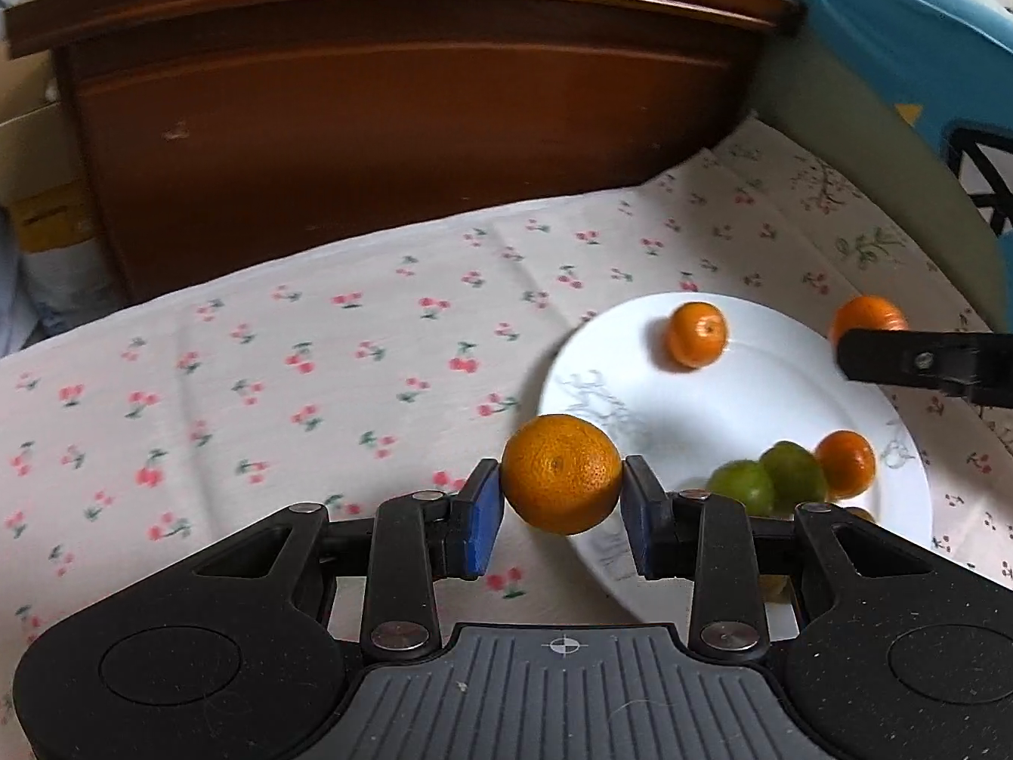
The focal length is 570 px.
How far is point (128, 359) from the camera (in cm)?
21.4
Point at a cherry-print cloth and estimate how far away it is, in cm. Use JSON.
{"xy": [353, 374], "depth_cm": 24.3}
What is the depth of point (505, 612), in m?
0.188
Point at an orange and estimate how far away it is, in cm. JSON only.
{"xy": [563, 473], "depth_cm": 13.4}
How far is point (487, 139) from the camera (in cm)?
33.8
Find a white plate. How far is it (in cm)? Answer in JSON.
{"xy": [776, 384], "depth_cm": 29.3}
